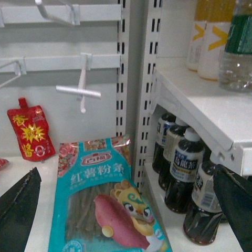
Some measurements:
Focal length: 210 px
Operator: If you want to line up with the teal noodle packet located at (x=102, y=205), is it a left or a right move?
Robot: left
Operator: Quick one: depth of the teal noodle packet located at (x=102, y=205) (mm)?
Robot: 394
